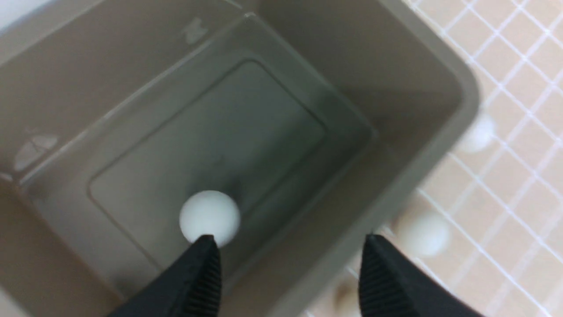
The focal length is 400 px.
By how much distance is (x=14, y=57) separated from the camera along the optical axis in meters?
0.216

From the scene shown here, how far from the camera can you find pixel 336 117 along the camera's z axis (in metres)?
0.352

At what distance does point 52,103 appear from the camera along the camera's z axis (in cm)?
26.1

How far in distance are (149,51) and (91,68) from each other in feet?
0.159

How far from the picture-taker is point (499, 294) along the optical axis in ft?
1.118

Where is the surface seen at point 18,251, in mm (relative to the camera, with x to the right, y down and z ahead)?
(-148, 49, 223)

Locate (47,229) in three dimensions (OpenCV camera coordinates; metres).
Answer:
(-0.164, 0.046, 0.277)

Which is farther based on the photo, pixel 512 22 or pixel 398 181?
pixel 512 22

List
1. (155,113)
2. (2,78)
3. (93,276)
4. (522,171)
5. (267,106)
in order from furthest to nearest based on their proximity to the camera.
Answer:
(522,171), (267,106), (155,113), (93,276), (2,78)

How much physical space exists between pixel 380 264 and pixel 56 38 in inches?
8.76

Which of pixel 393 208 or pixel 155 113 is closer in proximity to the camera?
pixel 393 208

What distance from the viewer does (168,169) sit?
1.021 ft

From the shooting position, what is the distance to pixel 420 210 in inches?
12.89

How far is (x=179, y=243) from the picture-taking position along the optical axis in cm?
29.8

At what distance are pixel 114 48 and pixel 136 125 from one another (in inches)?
2.64

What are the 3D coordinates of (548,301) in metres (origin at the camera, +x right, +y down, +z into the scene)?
(0.233, 0.121, 0.348)

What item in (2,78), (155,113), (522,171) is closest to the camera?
(2,78)

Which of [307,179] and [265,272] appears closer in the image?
[265,272]

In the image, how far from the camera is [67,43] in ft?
0.769

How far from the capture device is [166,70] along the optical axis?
0.332m

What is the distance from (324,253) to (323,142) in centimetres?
13.5

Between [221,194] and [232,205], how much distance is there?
0.037ft

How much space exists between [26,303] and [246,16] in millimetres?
275
